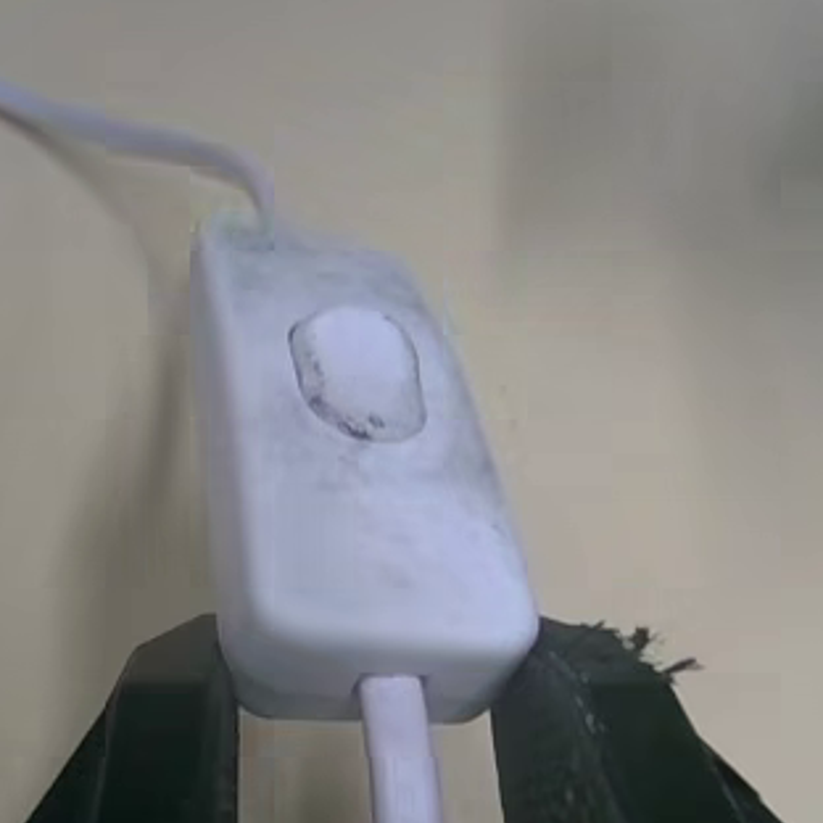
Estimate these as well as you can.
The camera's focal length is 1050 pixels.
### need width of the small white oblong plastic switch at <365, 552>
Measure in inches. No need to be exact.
1 inch.

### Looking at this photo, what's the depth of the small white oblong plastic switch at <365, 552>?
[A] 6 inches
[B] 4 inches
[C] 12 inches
B

